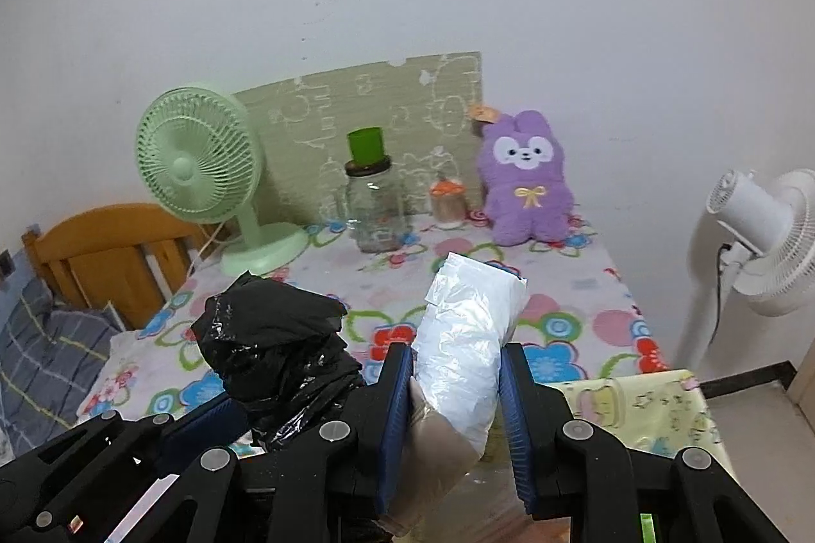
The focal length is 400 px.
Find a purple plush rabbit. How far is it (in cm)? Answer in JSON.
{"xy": [529, 200], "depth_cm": 56.0}
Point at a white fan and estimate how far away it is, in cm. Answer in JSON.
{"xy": [786, 229], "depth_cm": 50.0}
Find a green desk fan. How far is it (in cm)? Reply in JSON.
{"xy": [199, 150], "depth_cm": 43.5}
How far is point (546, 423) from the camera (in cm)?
8.1
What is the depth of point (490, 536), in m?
0.209
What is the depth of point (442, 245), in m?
0.606
